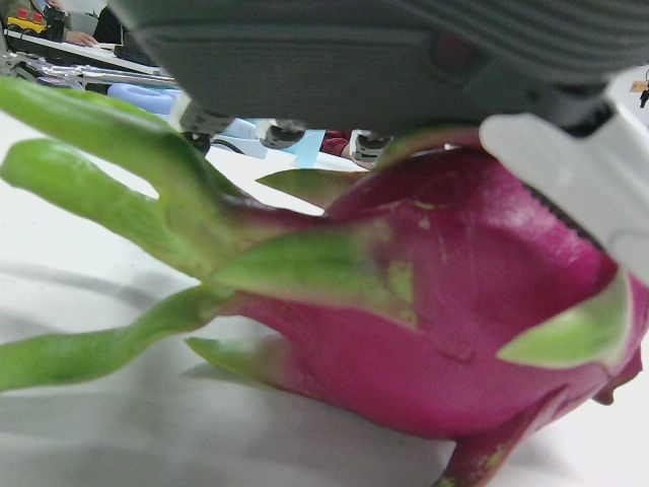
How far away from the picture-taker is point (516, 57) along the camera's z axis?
68 mm

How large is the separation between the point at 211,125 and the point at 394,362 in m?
0.086

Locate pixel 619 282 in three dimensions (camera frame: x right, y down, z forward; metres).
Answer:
(0.065, 0.009, 0.104)

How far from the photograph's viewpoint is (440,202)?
4.35 inches

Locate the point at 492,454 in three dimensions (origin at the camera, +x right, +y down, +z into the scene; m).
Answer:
(0.047, 0.060, 0.132)

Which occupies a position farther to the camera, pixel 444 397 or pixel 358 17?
pixel 444 397

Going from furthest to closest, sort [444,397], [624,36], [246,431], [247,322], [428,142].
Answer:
[247,322] > [246,431] > [444,397] > [428,142] > [624,36]

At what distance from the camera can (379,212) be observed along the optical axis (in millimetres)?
114

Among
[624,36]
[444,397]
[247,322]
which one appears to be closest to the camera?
[624,36]

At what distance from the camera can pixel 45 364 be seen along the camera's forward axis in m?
0.140

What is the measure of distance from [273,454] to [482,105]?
0.120 m

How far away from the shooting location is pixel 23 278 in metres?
0.202

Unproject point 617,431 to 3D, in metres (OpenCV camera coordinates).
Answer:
(0.130, 0.085, 0.208)

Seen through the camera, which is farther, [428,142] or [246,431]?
[246,431]

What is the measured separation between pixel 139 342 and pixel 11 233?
0.138 metres

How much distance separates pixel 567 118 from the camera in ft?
0.260

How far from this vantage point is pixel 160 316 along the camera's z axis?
0.462ft

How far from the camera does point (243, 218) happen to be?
0.419 feet

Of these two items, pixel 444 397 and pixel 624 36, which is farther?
pixel 444 397

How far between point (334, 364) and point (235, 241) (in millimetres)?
48

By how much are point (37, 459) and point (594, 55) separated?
0.506 ft

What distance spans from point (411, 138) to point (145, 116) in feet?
0.224

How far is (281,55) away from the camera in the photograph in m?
0.079
